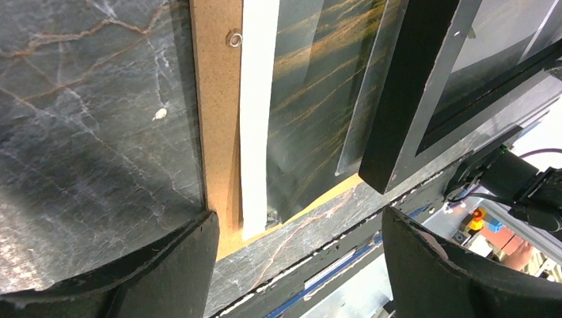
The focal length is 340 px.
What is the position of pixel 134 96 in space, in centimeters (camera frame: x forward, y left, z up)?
(9.9, 4.1, 1.7)

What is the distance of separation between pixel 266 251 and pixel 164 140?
122 millimetres

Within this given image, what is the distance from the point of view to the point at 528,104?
0.470m

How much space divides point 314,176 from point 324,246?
115 millimetres

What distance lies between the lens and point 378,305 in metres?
0.720

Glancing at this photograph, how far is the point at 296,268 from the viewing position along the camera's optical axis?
0.266 metres

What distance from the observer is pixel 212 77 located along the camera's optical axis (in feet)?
0.355

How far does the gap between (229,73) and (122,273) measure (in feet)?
0.213

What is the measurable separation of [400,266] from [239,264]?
0.113 m

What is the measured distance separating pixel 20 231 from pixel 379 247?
1.156 ft

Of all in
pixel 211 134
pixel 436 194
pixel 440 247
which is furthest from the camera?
pixel 436 194

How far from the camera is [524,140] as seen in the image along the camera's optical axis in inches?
28.08

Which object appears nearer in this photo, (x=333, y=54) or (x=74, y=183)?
(x=74, y=183)

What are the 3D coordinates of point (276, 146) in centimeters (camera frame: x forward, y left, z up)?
(14.9, 0.2, 0.5)

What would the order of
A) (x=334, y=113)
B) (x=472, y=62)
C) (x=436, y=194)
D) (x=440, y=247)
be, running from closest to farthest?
(x=440, y=247), (x=334, y=113), (x=472, y=62), (x=436, y=194)

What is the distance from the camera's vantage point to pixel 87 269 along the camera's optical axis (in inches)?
4.98

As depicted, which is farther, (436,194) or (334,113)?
(436,194)

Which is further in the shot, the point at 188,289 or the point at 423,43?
the point at 423,43

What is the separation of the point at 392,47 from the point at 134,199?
12.6 centimetres

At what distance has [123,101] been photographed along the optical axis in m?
0.098

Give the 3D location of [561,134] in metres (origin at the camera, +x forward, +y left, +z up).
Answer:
(0.659, -0.572, 0.050)

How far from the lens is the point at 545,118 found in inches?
26.51

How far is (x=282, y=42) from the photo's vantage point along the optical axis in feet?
0.381
